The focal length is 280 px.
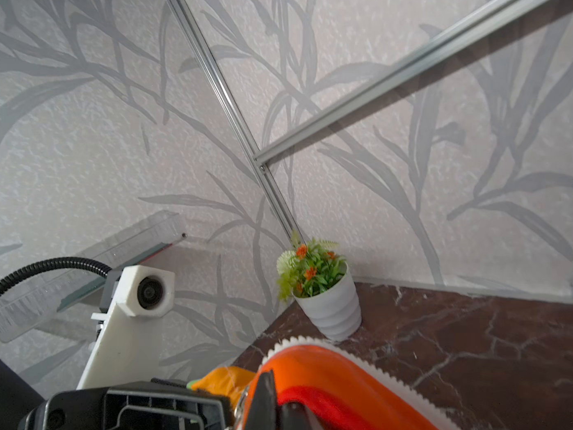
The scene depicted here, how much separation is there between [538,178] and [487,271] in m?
0.179

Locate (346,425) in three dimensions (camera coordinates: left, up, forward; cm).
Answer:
(-1.7, -5.6, 7.7)

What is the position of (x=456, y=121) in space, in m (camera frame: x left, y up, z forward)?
(-0.262, 0.134, 0.450)

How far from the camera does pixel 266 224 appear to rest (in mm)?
855

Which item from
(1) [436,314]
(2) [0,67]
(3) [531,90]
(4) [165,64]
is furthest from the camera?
(4) [165,64]

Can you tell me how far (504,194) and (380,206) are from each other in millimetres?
217

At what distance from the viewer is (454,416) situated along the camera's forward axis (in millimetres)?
348

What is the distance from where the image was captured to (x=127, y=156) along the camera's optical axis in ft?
2.160

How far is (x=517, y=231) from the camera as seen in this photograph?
458 millimetres

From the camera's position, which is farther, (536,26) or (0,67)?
(0,67)

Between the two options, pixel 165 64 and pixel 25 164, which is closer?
pixel 25 164

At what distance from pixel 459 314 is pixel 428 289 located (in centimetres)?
9.5

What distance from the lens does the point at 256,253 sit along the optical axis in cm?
82.4

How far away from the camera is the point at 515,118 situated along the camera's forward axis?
40.0 cm

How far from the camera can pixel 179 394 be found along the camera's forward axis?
12.7 cm

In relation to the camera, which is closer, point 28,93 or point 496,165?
point 496,165

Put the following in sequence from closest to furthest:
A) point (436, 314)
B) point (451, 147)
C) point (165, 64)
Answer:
point (451, 147) → point (436, 314) → point (165, 64)

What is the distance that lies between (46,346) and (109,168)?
14.76 inches

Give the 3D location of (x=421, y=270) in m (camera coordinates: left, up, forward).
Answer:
(-0.293, -0.115, 0.621)

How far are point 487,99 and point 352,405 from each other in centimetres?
46.7

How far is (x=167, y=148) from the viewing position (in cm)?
71.4

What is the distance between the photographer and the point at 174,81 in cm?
74.3

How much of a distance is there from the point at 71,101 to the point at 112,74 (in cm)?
11.1
